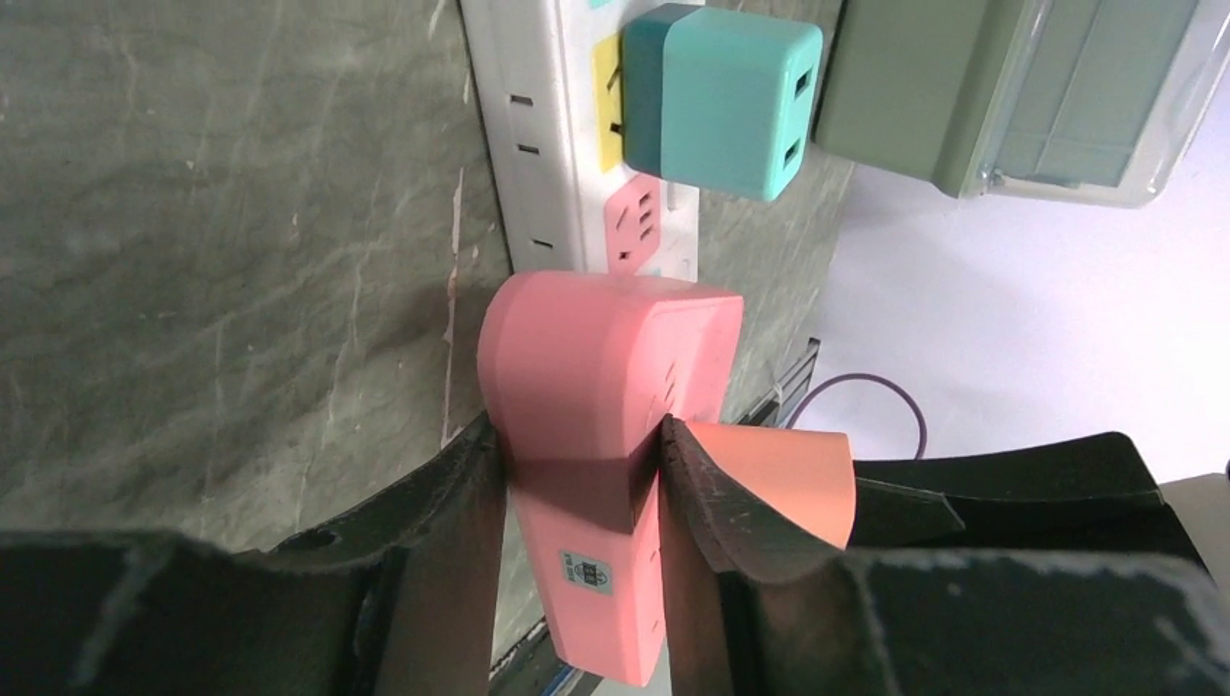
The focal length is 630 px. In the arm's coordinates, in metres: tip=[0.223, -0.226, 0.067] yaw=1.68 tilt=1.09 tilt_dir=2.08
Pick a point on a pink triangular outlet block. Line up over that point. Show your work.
Pink triangular outlet block: pixel (611, 363)
Going straight down, the gripper lands at: (410, 359)
Gap right in the image ≈ -0.019 m, after correcting for the viewing angle (in raw pixels, the point is right of the landing spot)
Gap up in the image ≈ 0.034 m
Image right, in the arm's axes = (cos(yaw), sin(yaw)) = (cos(1.68), sin(1.68)) = (-0.109, 0.994)
Image up, in the arm's axes = (-sin(yaw), cos(yaw)) = (-0.994, -0.109)
Move = gap right * image right + gap up * image up = -0.019 * (-0.109, 0.994) + 0.034 * (-0.994, -0.109) = (-0.032, -0.023) m
New position = tip + move = (0.223, -0.226) + (-0.032, -0.023) = (0.191, -0.249) m
Distance to move = sqrt((-0.032)^2 + (-0.023)^2) = 0.039 m
Already lined up (within 0.02 m)? 0.039 >= 0.02, so no
